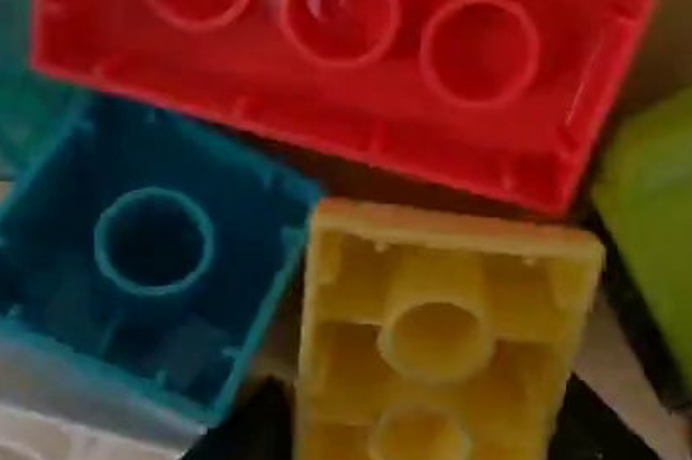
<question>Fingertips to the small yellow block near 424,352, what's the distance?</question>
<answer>roughly 0.017 m</answer>
